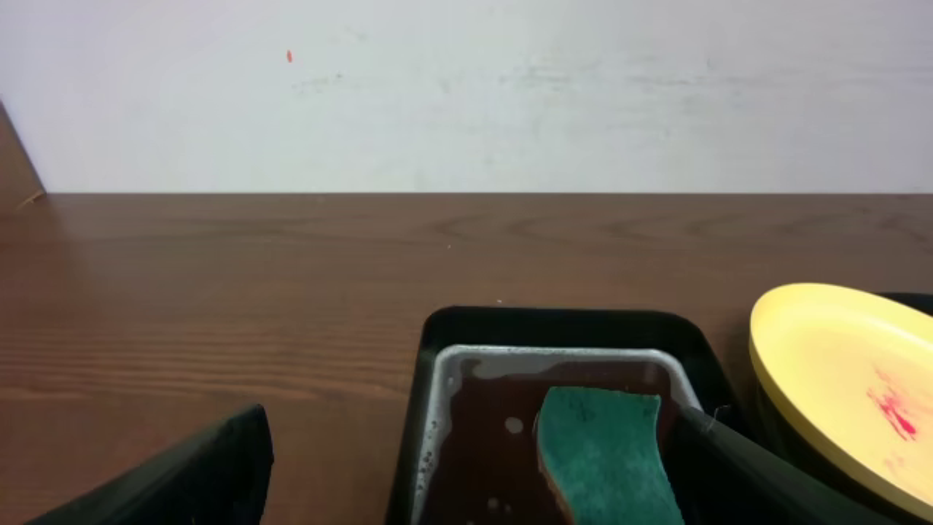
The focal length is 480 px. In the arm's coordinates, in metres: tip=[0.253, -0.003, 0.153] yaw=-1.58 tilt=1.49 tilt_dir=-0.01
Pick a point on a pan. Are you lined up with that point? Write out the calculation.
Pan: pixel (567, 321)
Going straight down, the gripper lands: below the picture
Error right in the picture ~ 0.071 m
Error up in the picture ~ 0.206 m
Picture right, in the arm's axes = (cos(yaw), sin(yaw)) = (cos(-1.58), sin(-1.58)) = (-0.009, -1.000)
Picture up, in the arm's axes = (-sin(yaw), cos(yaw)) = (1.000, -0.009)
Move = error right * picture right + error up * picture up = 0.071 * (-0.009, -1.000) + 0.206 * (1.000, -0.009) = (0.205, -0.073) m
New position = tip + move = (0.253, -0.003) + (0.205, -0.073) = (0.458, -0.076) m
Distance to move = sqrt(0.205**2 + (-0.073)**2) = 0.218 m
Lined up (within 0.02 m)? 0.218 >= 0.02, so no
